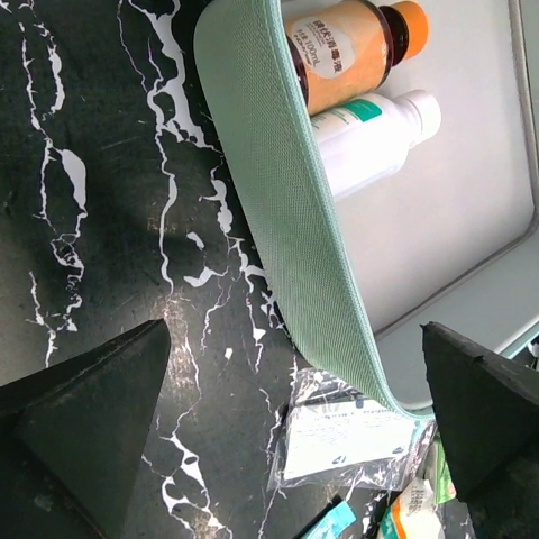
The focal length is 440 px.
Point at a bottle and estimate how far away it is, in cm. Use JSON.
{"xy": [367, 135], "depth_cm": 21.2}
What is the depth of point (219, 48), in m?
0.184
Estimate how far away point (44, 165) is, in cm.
19.2
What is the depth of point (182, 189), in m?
0.224
